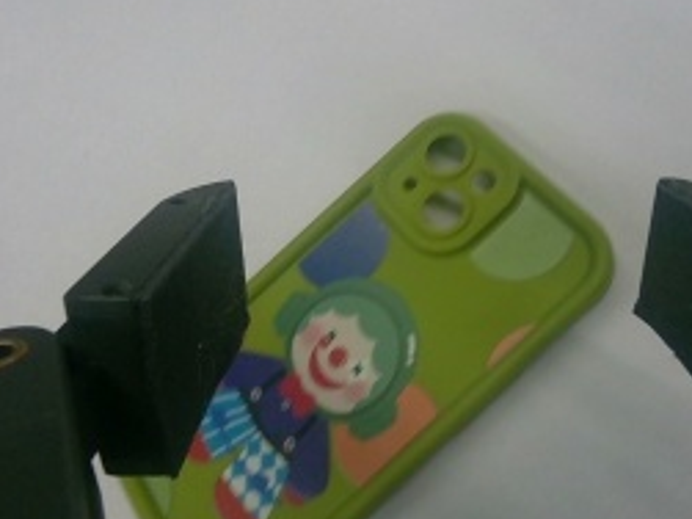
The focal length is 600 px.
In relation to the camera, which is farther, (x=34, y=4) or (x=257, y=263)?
(x=34, y=4)

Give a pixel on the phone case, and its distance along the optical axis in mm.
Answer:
(398,343), 169 mm

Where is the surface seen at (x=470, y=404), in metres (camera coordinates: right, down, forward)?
(0.033, 0.038, 0.155)

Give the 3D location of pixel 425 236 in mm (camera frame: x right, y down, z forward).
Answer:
(24, -7, 175)

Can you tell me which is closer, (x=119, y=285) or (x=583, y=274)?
(x=119, y=285)

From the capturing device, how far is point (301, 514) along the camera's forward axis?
16.4 centimetres

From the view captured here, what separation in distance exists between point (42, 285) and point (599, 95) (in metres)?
0.206

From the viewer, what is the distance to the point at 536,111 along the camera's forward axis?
0.177m

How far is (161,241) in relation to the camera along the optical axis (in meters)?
0.088

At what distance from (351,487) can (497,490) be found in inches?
1.51

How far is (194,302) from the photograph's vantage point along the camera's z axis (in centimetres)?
8.9

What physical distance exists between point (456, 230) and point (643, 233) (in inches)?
2.01

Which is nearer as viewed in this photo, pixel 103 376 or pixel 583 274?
pixel 103 376

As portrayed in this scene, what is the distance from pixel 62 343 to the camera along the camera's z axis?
7.8 centimetres

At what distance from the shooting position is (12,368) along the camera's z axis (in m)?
0.073

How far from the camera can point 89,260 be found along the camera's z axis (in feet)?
0.746

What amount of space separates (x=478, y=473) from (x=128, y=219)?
0.152m

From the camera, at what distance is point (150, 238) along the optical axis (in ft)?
0.291
